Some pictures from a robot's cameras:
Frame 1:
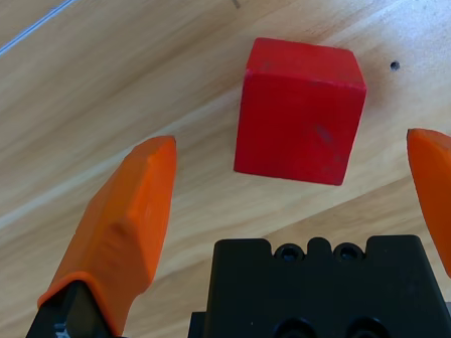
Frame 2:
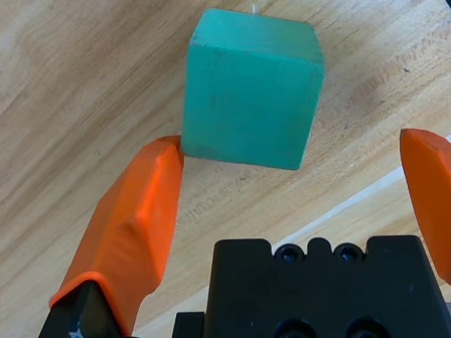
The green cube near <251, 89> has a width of 0.040 meters.
